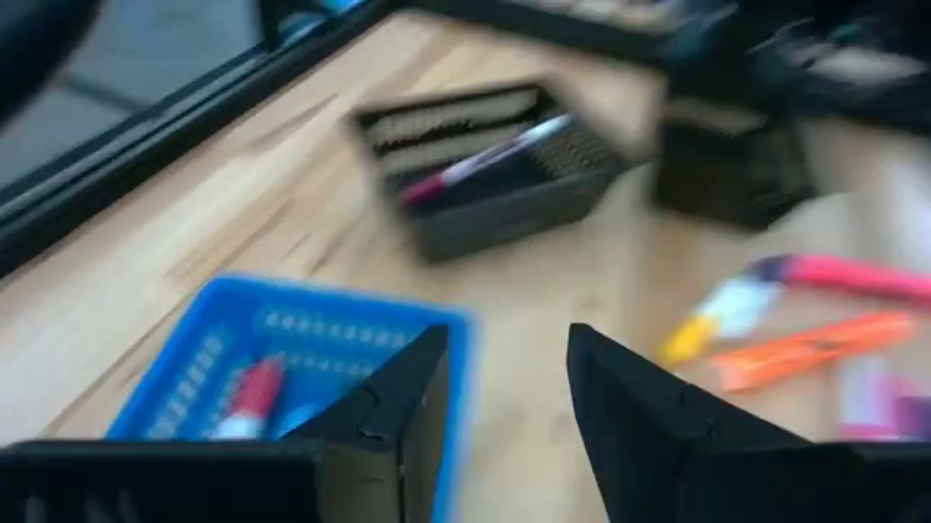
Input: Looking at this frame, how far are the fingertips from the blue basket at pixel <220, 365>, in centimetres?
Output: 14.6 centimetres.
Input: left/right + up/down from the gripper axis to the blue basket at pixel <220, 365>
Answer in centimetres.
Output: Left 11.5 centimetres, then down 5.1 centimetres.
